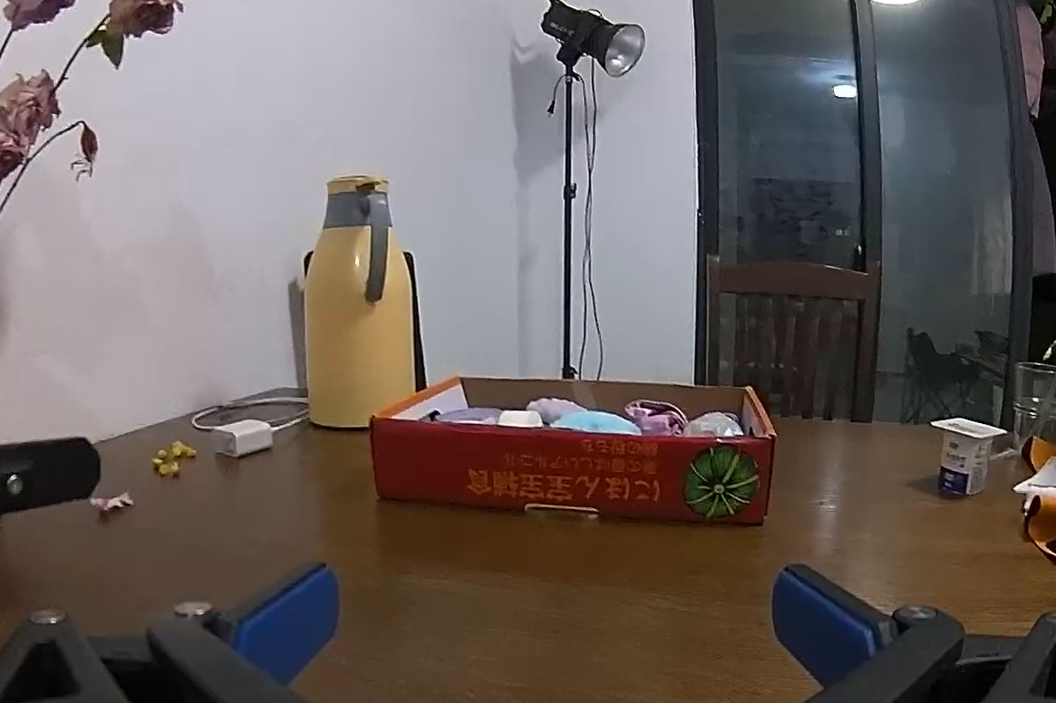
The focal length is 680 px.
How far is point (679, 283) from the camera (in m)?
2.16
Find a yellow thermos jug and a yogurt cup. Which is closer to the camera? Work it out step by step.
Yellow thermos jug: pixel (362, 305), depth ~ 77.0 cm
Yogurt cup: pixel (963, 455), depth ~ 55.1 cm
Compare the depths: 55.1 < 77.0
Closer to the camera: yogurt cup
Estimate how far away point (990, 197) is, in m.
1.89
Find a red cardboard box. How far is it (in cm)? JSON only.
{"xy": [575, 472], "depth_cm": 51.7}
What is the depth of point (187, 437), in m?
0.76
